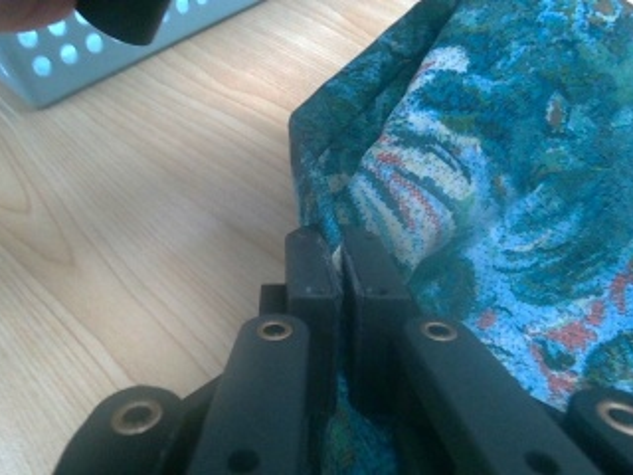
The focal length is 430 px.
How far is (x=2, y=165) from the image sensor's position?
0.197 meters

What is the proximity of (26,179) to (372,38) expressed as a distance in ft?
0.703

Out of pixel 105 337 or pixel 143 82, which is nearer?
pixel 105 337

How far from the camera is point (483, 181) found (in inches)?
4.49

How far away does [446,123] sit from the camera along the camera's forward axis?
114 mm

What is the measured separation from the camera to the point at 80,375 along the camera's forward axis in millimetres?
138

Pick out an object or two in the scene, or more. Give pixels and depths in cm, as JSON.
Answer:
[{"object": "cloth", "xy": [546, 179], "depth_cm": 11.9}]

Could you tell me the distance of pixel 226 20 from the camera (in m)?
0.287

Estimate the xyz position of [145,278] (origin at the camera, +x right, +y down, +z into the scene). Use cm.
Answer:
(-6.6, 1.6, 16.2)

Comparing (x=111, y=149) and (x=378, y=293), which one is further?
(x=111, y=149)

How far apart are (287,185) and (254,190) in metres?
0.015

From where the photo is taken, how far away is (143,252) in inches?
6.66

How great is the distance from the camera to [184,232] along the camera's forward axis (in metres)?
0.176

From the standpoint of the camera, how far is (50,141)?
208 millimetres

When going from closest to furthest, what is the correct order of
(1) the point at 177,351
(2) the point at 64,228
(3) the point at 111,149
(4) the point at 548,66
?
(4) the point at 548,66, (1) the point at 177,351, (2) the point at 64,228, (3) the point at 111,149

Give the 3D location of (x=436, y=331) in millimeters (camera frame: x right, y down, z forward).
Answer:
(19, 15, 71)

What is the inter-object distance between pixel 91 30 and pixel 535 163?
221mm
